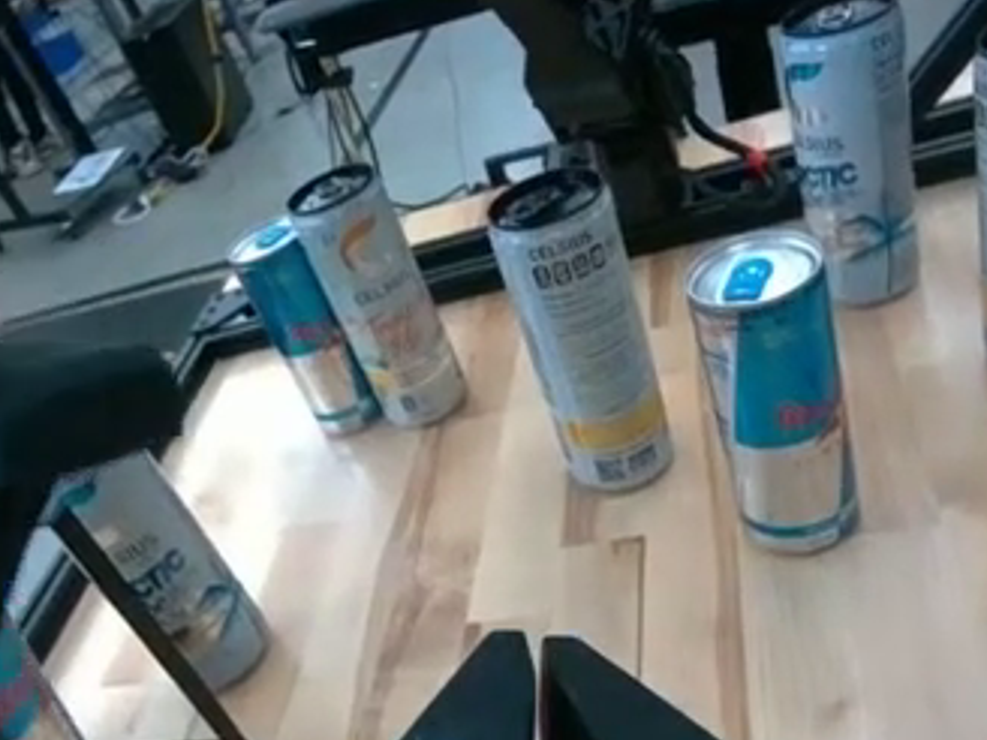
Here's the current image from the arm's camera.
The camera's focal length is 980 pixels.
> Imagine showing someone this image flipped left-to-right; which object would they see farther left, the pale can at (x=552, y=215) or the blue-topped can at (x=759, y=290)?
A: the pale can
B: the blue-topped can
B
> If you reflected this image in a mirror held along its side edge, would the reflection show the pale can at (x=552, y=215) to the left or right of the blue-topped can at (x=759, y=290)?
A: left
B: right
B
